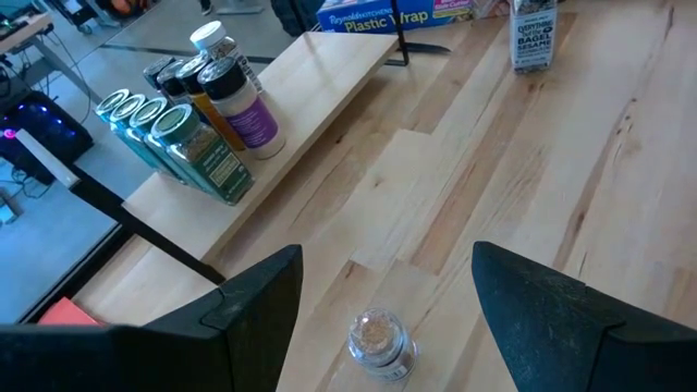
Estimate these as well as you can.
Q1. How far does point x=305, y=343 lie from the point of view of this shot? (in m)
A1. about 0.312 m

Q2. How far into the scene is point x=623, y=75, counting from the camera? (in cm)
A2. about 37.8 cm

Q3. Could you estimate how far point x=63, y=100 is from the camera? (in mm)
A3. about 3237 mm

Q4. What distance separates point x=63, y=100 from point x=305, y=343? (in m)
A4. about 4.068 m

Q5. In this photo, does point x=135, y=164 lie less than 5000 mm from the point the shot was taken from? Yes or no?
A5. yes

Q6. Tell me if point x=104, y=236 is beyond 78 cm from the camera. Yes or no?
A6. no

